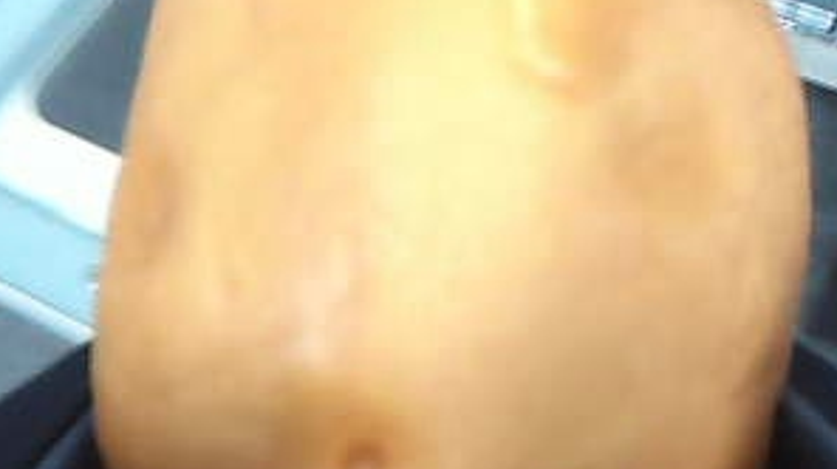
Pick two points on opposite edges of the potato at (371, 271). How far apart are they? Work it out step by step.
Real size ≈ 5.2 cm
Opposite edges: (108, 227), (789, 341)
Apparent size = √((789 - 108)² + (341 - 227)²) = 690 px
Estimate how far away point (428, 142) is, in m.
0.08
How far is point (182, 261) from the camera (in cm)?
8.5
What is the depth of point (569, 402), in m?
0.08
